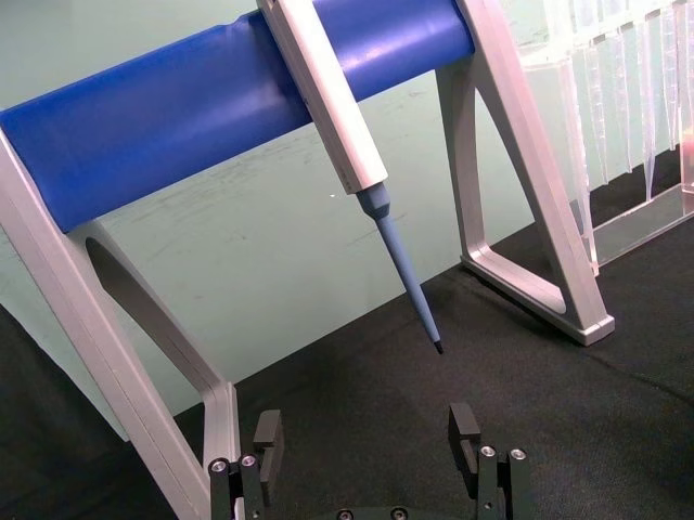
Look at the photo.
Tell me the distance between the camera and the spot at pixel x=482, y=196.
Looks like 797 millimeters.
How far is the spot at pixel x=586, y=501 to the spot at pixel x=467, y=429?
That's roughly 109 millimeters.
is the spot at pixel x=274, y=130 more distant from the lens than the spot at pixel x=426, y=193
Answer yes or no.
No
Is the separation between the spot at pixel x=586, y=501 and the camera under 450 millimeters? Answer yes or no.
Yes
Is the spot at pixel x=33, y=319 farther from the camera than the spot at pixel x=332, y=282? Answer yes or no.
No
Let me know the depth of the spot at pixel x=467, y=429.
I'd estimate 161 millimeters.
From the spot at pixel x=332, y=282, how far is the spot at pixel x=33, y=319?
It comes to 440 millimeters.
